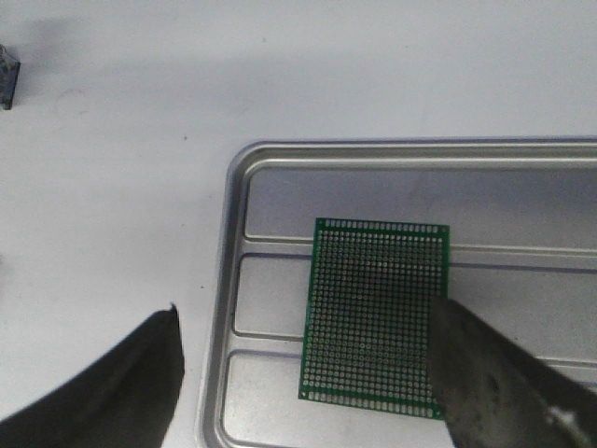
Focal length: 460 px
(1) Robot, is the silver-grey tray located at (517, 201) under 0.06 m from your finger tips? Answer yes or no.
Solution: no
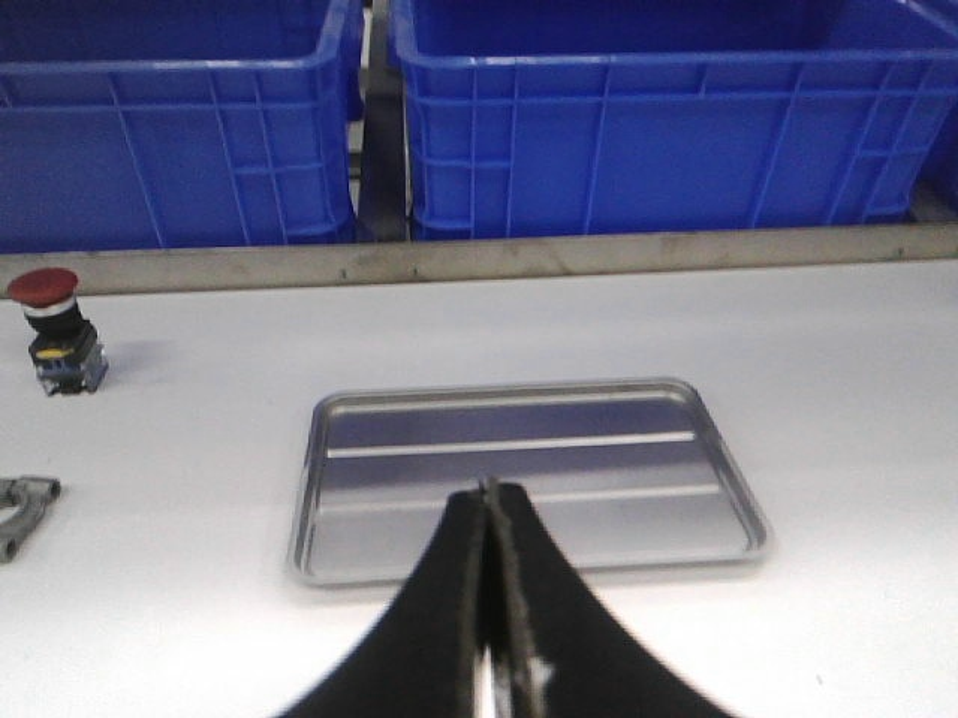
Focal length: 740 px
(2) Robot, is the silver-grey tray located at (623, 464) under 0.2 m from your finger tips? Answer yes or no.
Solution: no
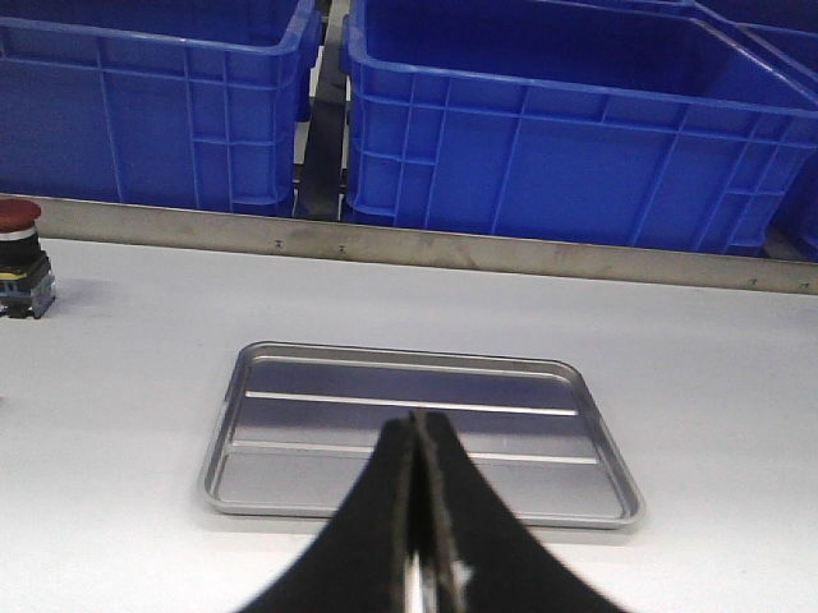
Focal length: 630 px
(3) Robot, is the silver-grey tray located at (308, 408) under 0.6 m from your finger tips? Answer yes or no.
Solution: yes
